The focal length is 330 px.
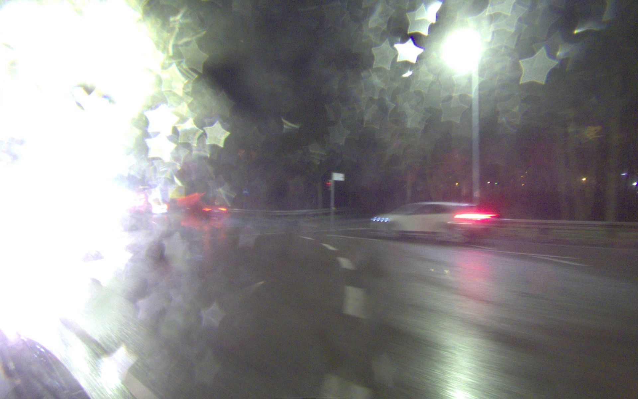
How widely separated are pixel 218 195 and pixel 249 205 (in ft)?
51.7

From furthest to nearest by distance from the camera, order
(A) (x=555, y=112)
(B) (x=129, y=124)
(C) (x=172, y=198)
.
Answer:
(C) (x=172, y=198) > (A) (x=555, y=112) > (B) (x=129, y=124)

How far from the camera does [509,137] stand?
2867cm

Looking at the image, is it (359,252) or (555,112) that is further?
(555,112)

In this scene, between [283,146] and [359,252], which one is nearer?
[359,252]

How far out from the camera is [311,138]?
28.7 m

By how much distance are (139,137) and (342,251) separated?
9.34 m

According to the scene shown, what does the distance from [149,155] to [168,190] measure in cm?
4742

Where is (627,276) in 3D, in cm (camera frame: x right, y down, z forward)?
(583, 142, 617)

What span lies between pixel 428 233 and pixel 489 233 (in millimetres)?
2054

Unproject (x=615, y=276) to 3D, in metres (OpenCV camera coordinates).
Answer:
(5.70, 1.44, 6.28)

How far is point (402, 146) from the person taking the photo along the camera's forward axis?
21947mm

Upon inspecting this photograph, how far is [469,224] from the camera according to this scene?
36.9 feet

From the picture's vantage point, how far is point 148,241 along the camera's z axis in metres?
12.7

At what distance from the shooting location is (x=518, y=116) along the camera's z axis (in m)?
15.5

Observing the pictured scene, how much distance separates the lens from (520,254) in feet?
29.5

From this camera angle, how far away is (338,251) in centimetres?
976

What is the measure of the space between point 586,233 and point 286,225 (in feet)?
53.9

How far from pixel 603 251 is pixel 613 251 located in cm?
34

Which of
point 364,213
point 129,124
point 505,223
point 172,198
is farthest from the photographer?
point 172,198

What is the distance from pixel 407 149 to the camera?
72.7 feet

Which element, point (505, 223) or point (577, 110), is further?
point (577, 110)

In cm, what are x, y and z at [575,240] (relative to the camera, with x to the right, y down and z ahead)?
(912, 142, 1157)
